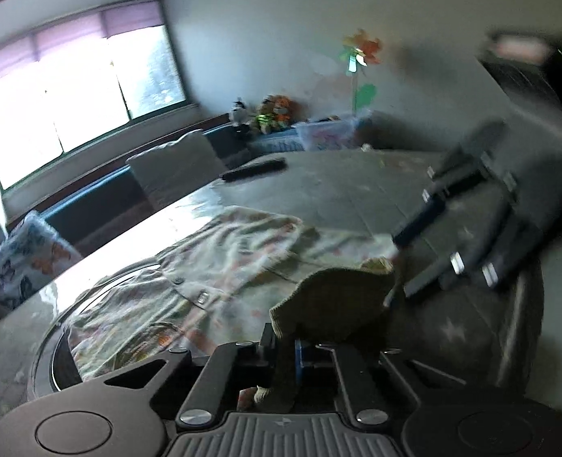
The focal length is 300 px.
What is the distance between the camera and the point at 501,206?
0.476 ft

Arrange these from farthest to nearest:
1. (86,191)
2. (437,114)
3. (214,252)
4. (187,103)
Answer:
(187,103) → (86,191) → (437,114) → (214,252)

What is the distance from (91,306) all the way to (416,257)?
421mm

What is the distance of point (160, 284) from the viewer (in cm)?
35.6

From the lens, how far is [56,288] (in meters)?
0.463

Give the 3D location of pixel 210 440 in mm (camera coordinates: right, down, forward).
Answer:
(-14, 42, 48)

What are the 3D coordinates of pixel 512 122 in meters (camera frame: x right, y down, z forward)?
(0.172, -0.085, 0.167)

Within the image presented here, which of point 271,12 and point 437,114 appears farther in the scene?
point 271,12

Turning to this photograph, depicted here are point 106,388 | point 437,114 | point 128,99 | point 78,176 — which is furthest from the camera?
point 128,99

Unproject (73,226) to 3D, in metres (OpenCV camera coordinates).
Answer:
(-1.270, -0.042, 1.534)

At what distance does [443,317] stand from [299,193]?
0.356 metres

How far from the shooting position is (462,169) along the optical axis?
0.203m

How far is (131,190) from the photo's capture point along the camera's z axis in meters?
1.792

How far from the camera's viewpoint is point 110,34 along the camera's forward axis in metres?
2.112

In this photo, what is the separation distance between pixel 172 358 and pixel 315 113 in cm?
210.3

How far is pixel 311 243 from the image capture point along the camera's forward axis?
32.7 cm

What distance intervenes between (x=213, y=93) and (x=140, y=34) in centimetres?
107.7

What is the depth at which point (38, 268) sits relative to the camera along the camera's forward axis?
3.913 feet

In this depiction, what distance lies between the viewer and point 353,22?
4.724 feet

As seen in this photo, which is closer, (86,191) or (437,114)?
(437,114)

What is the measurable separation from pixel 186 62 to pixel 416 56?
2225 millimetres

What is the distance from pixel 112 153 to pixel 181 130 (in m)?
0.665

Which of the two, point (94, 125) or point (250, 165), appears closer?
point (250, 165)
